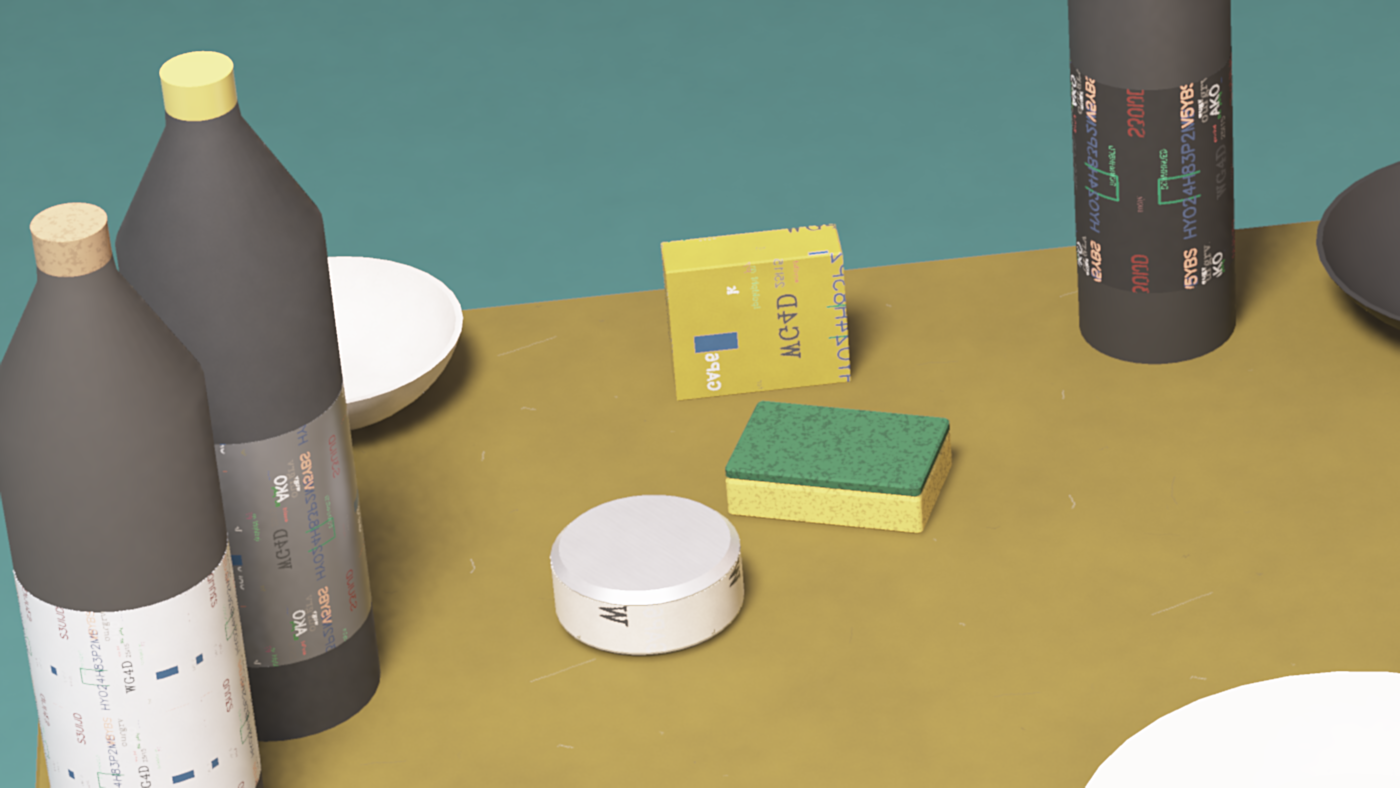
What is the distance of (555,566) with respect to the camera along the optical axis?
7.421 feet

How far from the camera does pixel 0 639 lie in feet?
11.088

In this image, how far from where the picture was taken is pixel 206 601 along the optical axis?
80.96 inches

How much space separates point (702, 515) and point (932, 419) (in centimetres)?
13.4

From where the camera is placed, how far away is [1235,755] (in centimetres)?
214.3

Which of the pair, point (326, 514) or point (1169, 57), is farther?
point (1169, 57)

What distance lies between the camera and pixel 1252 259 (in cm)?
250.5

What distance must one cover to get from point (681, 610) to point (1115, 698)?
0.196 meters

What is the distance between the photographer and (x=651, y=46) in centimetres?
402.0

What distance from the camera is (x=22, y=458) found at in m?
2.007

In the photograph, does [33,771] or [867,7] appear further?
[867,7]

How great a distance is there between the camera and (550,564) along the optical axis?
2.321 metres

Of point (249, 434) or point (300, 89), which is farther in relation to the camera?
point (300, 89)

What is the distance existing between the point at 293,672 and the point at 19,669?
1.181 m

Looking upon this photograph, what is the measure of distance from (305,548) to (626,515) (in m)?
0.178

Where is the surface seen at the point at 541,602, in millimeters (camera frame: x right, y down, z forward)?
(-72, 94, 2295)

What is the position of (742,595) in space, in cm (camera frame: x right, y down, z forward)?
(1.9, 9.0, 227.5)
